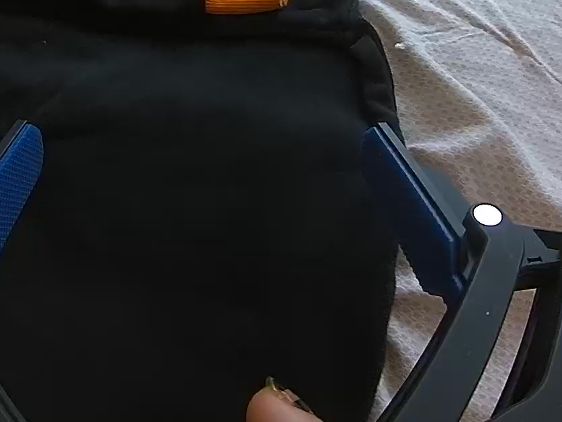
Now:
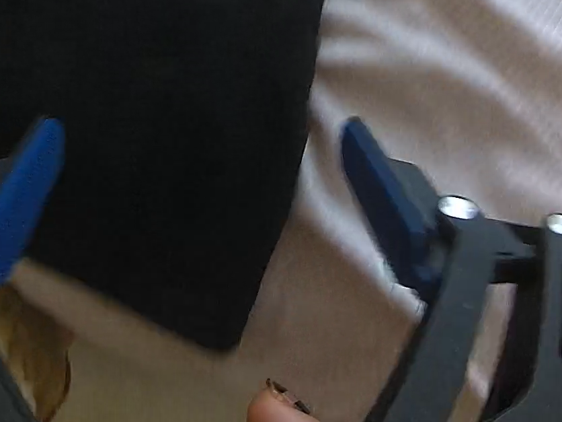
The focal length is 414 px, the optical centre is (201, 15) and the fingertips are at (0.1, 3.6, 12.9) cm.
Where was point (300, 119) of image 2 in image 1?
[379, 353]
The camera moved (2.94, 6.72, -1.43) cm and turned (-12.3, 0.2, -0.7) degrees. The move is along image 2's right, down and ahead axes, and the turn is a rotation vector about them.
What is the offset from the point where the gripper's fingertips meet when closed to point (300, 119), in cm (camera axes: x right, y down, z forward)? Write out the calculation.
Same point in image 1: (379, 353)
Lens distortion: too large to triangulate
Depth by eye ≈ 14.5 cm
Right of the camera ≈ 3.6 cm
Down from the camera ≈ 3.8 cm
Offset = (right, down, depth) − fingertips = (3.6, 3.8, 14.5) − (0.1, 3.6, 12.9) = (3.5, 0.2, 1.6) cm
If I closed now, would that point be between the fingertips? maybe
